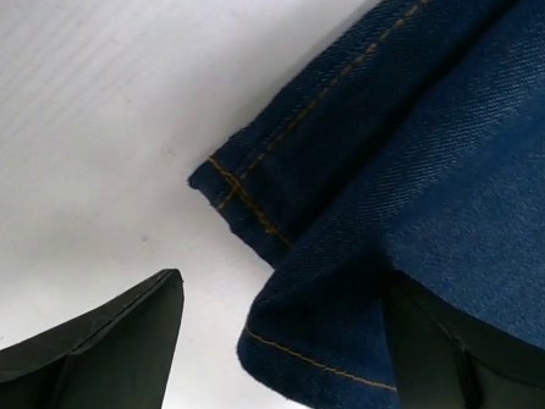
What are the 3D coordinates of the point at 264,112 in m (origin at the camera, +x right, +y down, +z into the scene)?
(-0.002, -0.028, 0.147)

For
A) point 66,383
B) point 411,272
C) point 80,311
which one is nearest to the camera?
point 66,383

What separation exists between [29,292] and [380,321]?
0.506 ft

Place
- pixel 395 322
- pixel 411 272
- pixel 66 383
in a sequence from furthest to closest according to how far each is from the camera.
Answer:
pixel 411 272 > pixel 395 322 > pixel 66 383

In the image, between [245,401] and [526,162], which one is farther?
[245,401]

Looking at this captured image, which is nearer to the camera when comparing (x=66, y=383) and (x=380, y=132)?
(x=66, y=383)

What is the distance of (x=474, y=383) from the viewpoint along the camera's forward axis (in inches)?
2.74

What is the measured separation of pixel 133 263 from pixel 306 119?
95mm

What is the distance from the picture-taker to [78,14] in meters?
0.14

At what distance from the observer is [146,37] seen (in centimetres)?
14.3

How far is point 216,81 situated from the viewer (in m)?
0.14

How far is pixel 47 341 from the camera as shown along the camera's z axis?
3.58 inches

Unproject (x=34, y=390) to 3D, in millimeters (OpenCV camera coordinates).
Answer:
(-34, 27, 68)

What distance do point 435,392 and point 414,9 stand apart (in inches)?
3.61

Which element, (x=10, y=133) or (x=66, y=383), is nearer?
(x=66, y=383)

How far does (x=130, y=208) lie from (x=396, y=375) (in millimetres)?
110

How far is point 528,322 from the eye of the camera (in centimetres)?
16.7

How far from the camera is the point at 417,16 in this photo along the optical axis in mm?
122

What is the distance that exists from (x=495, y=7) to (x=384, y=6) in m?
0.03

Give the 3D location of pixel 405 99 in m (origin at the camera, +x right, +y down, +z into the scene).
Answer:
(0.037, -0.029, 0.131)

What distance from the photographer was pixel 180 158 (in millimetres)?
162

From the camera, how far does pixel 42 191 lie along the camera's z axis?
181mm

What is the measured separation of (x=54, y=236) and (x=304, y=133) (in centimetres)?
11.2
